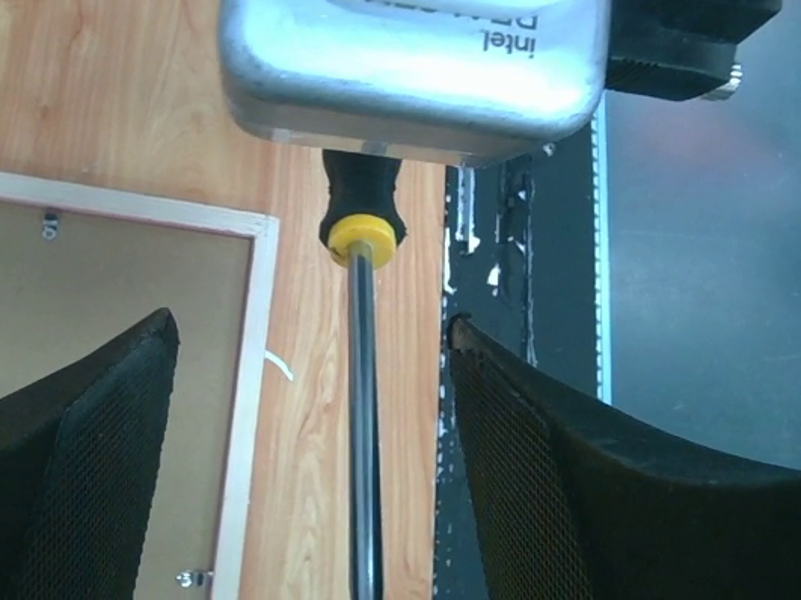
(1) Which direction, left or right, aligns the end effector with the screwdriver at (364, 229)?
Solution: Right
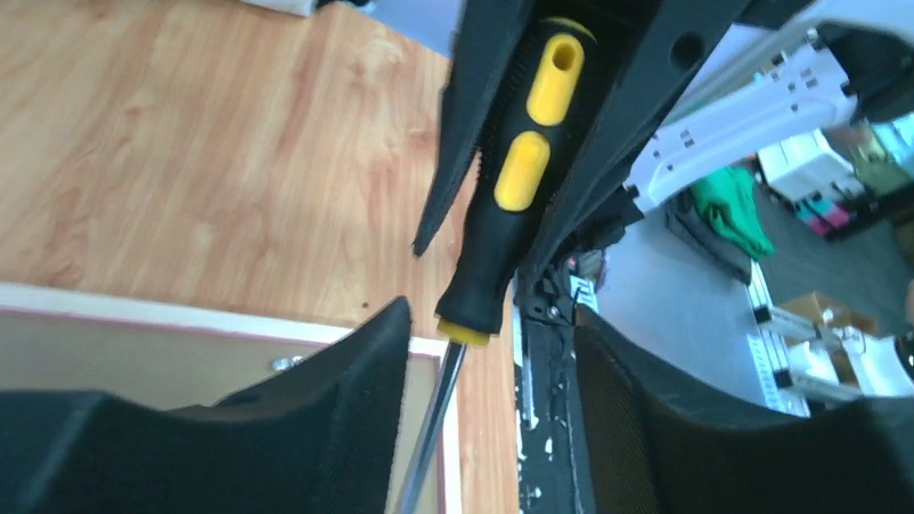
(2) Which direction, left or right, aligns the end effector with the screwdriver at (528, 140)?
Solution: Right
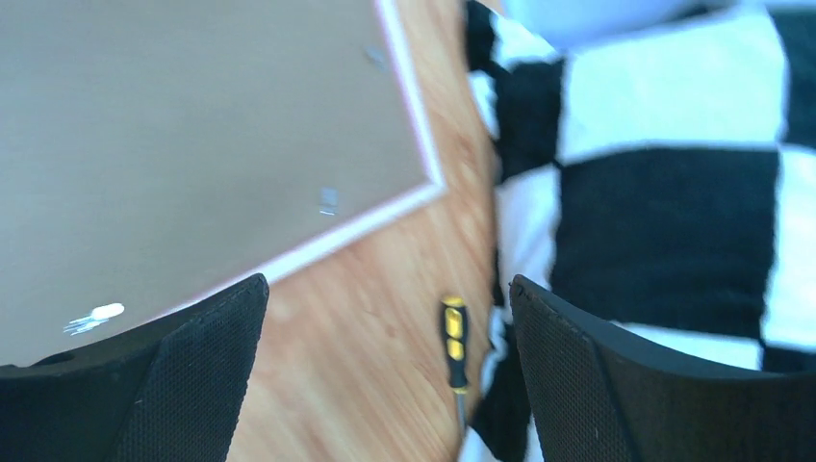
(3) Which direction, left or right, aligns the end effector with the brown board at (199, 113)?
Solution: Left
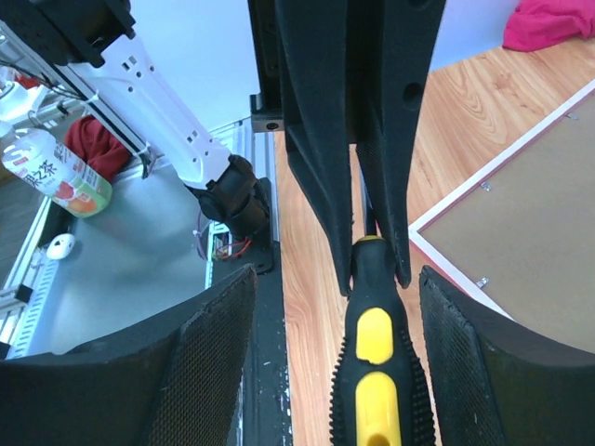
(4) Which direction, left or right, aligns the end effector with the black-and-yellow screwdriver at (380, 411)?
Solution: Right
